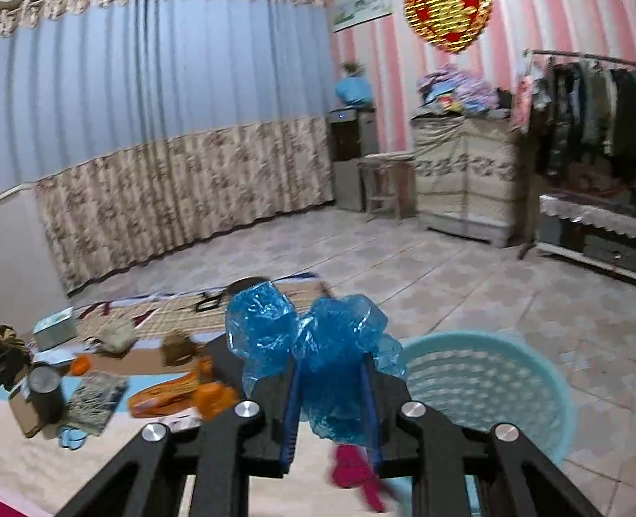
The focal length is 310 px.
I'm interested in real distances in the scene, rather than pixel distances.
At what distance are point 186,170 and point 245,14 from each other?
162.2 cm

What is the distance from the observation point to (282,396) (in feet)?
0.282

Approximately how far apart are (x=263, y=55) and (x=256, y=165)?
1109mm

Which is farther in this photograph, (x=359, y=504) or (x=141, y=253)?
(x=141, y=253)

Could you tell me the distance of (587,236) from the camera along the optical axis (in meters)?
1.350

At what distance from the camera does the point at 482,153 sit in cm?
170.7

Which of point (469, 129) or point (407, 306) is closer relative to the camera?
point (407, 306)

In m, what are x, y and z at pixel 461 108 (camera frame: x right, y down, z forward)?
(0.920, -0.988, 1.691)

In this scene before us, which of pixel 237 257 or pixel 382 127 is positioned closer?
pixel 237 257

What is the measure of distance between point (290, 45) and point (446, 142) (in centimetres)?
190.2

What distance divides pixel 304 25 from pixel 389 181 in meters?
1.934

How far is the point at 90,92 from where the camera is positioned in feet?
5.367

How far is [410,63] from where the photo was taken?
2286 mm

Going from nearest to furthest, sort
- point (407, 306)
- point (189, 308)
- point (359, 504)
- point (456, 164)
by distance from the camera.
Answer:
point (359, 504)
point (189, 308)
point (407, 306)
point (456, 164)

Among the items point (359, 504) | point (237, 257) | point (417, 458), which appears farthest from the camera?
point (237, 257)

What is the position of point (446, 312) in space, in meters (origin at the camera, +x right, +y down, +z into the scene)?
(0.569, 0.236, 1.274)

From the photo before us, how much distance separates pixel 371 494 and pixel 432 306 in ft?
3.989

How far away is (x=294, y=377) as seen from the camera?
0.097 meters

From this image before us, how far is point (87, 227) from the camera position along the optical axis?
1.917 metres

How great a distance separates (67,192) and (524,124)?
10.267 feet

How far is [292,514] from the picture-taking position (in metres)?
0.201

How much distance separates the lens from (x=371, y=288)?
5.130ft

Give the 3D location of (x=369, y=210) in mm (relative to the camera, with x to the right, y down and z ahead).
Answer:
(483, -447, 2857)
